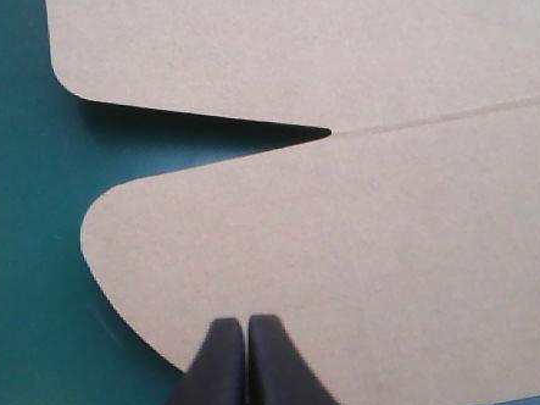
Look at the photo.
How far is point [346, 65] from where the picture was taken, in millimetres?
About 244 millimetres
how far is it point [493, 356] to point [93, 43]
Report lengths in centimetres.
About 19.0 centimetres
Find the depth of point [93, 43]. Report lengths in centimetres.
About 24.5 centimetres
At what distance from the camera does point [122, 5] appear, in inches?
About 9.9 inches
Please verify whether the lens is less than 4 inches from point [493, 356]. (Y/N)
N
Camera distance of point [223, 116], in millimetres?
About 236 millimetres
